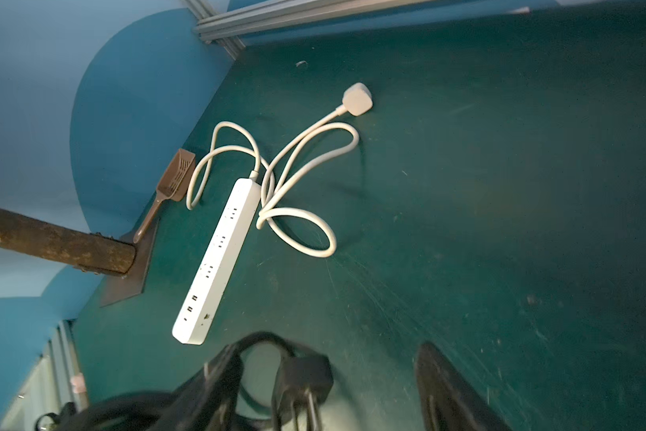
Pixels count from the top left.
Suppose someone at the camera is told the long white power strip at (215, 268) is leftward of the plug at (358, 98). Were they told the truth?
yes
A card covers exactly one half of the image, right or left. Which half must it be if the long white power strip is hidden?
left
